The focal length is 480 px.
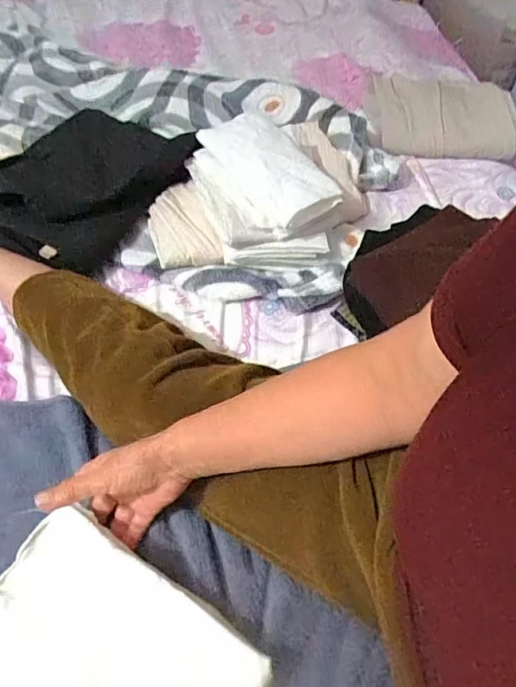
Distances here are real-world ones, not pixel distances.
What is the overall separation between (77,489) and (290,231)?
0.377m

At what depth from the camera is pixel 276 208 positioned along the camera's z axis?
0.604 meters

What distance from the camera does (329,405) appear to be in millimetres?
397

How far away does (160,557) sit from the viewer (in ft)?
1.567

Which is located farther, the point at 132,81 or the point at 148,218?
the point at 132,81

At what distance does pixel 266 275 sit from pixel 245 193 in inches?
4.37

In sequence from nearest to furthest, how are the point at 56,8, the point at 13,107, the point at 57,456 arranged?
1. the point at 57,456
2. the point at 13,107
3. the point at 56,8

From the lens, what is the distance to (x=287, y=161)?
622 mm

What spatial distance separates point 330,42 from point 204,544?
3.552 ft

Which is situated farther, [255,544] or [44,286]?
[44,286]

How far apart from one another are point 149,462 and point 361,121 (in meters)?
0.640

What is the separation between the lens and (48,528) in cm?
46.4

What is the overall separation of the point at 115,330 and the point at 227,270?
19.0 cm

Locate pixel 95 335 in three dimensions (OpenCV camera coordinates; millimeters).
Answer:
(-176, -9, 523)

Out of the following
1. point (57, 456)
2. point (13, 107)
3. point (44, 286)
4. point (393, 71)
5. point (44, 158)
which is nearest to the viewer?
point (57, 456)

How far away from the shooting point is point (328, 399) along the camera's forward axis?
397mm

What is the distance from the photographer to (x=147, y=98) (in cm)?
79.9

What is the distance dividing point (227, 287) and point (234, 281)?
1.3 centimetres

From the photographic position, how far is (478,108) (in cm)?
84.6

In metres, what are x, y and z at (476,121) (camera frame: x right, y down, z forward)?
(0.384, -0.390, 0.834)

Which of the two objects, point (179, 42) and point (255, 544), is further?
point (179, 42)

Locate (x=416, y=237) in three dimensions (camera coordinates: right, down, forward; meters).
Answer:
(0.206, -0.137, 0.622)

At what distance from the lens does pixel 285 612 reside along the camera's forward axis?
1.508ft
